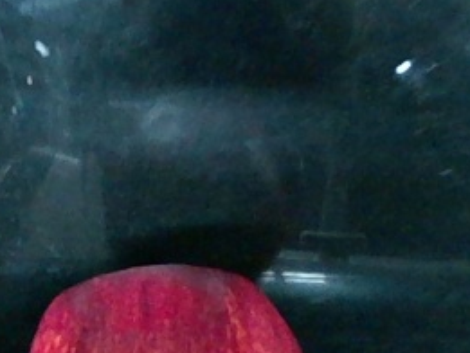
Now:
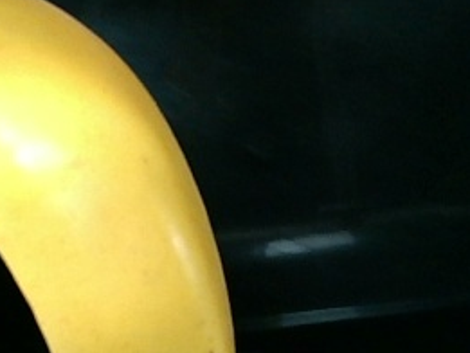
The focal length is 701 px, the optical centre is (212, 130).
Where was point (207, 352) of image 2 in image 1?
moved
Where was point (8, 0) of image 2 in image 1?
moved
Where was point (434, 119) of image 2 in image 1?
out of view
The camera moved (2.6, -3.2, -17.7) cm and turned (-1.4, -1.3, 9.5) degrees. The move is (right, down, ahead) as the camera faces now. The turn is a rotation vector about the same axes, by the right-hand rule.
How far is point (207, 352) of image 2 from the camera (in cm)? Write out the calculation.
Same point in image 1: it moved, so can't triangulate
Depth by eye ≈ 12.4 cm
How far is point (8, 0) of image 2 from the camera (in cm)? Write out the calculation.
Same point in image 1: it moved, so can't triangulate
Depth by eye ≈ 12.4 cm
